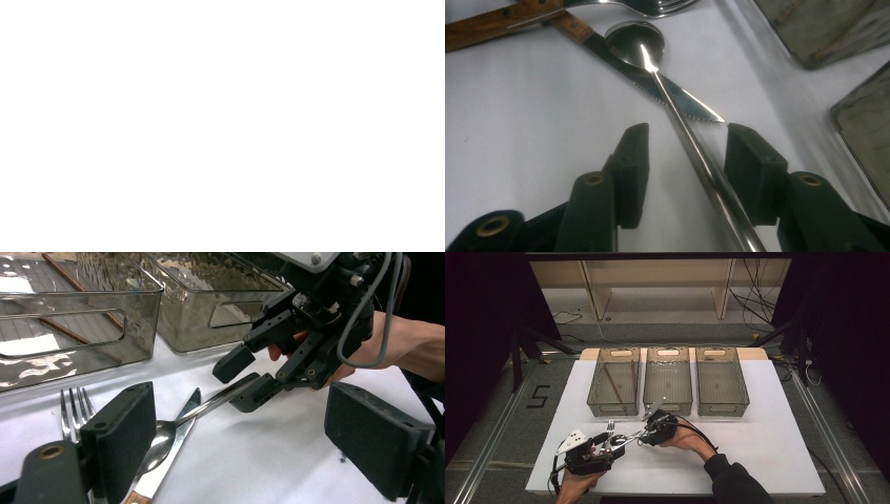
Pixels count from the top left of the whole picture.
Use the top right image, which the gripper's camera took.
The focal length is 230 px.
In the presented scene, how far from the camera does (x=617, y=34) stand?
0.499 ft

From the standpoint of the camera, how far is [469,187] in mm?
125

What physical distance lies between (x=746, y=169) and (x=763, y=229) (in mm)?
47

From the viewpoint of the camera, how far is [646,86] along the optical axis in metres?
0.138

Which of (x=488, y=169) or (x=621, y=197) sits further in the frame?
(x=488, y=169)

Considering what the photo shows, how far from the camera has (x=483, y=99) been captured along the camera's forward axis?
14.6 centimetres

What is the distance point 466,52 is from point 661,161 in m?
0.162

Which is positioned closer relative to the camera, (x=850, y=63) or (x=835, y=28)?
(x=835, y=28)

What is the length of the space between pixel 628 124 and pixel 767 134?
78mm

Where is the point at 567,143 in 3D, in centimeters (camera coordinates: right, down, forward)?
(-5.7, 1.0, 13.1)

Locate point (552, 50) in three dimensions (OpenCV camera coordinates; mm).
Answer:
(-79, -52, 157)

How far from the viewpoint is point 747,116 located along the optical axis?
13.0cm

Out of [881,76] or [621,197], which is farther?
[881,76]

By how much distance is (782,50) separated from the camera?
0.145m

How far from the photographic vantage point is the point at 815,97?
131mm

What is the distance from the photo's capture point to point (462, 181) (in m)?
0.127

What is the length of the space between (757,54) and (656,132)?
82 mm
